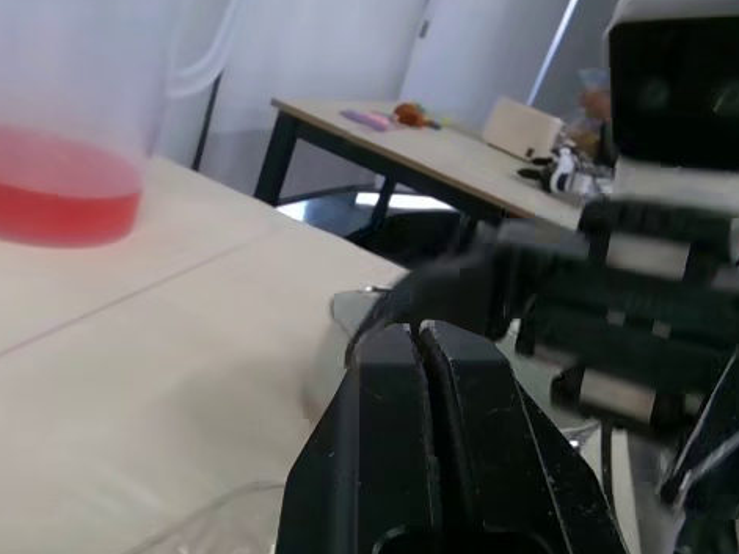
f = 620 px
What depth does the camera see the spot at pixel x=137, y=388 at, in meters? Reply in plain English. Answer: The z-distance from the camera to the spot at pixel x=137, y=388 is 0.357 m.
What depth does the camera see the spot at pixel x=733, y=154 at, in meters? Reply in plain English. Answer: The z-distance from the camera to the spot at pixel x=733, y=154 is 0.150 m.
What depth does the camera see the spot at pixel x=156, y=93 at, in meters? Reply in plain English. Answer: The z-distance from the camera to the spot at pixel x=156, y=93 is 0.497 m.
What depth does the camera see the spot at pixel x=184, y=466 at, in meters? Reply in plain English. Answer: The z-distance from the camera to the spot at pixel x=184, y=466 is 0.314 m.
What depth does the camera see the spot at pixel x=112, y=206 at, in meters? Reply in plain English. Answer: The z-distance from the camera to the spot at pixel x=112, y=206 is 0.497 m.
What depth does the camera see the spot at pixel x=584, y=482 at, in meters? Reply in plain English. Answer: The z-distance from the camera to the spot at pixel x=584, y=482 is 0.063 m.
